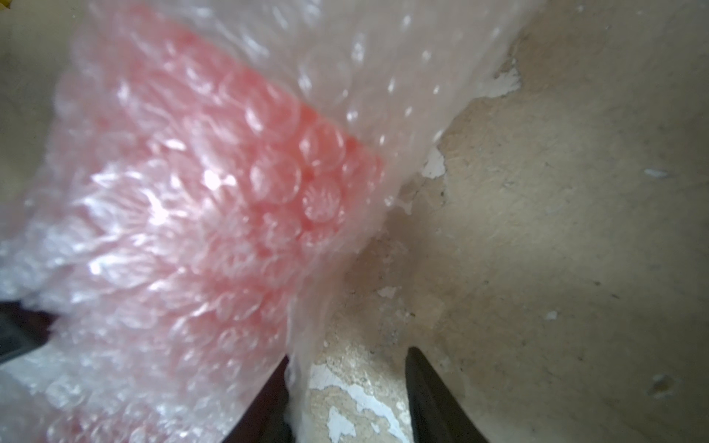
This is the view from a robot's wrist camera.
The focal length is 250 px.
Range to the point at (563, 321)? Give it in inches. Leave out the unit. 3.8
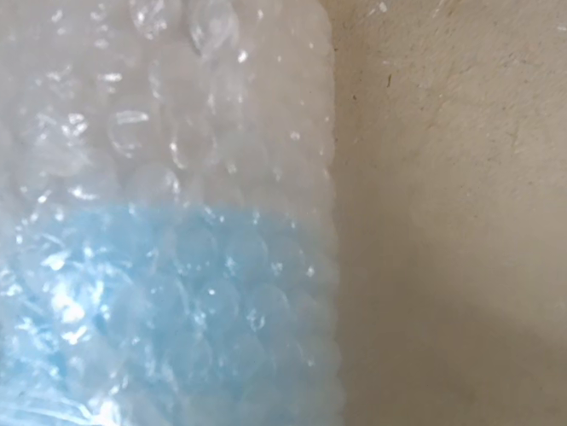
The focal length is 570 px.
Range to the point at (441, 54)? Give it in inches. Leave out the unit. 8.1
